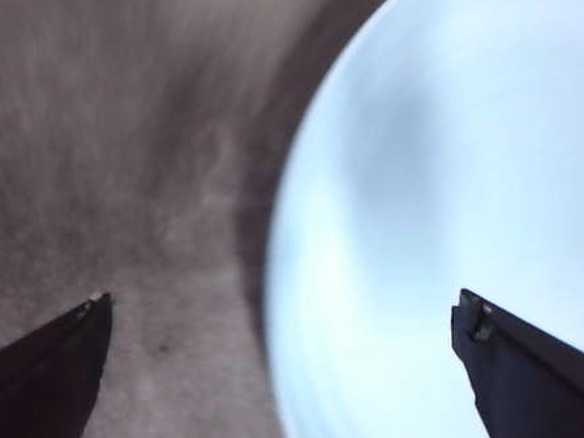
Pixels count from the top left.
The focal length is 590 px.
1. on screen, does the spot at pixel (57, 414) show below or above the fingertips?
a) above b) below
b
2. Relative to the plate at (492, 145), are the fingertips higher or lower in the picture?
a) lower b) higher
a
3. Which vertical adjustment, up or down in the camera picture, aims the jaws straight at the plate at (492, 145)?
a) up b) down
a
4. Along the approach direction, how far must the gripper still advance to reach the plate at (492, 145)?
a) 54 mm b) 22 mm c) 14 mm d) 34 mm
a
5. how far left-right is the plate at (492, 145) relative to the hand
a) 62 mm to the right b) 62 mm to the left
a
